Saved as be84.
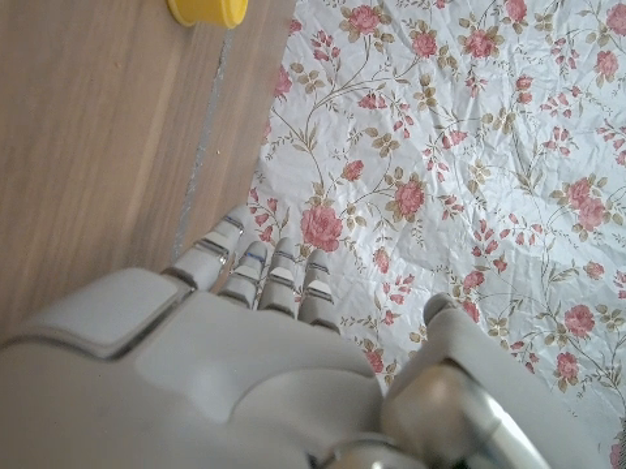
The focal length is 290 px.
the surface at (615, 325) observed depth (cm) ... 57.4
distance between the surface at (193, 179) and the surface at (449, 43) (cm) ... 57.1
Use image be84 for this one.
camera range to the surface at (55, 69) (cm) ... 11.1
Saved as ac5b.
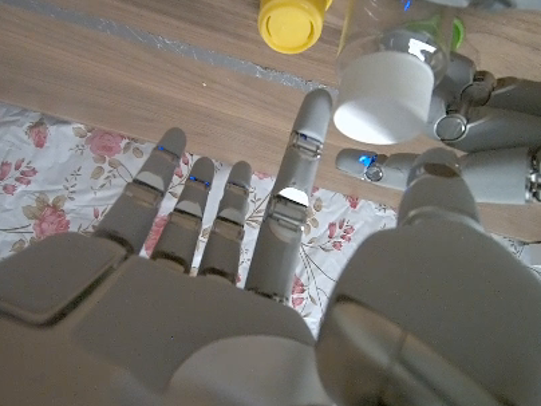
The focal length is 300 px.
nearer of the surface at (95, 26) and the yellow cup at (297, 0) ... yellow cup at (297, 0)
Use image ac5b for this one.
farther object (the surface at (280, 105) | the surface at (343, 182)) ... surface at (343, 182)
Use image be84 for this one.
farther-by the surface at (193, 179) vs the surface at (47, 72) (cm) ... 15.6
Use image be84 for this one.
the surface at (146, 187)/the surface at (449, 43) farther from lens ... surface at (449, 43)
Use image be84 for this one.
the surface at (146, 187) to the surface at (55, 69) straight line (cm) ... 8.6
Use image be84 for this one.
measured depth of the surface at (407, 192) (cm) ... 55.5
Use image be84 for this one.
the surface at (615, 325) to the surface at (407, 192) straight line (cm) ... 47.4
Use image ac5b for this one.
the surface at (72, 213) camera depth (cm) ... 46.6
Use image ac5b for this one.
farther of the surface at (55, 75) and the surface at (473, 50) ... surface at (55, 75)
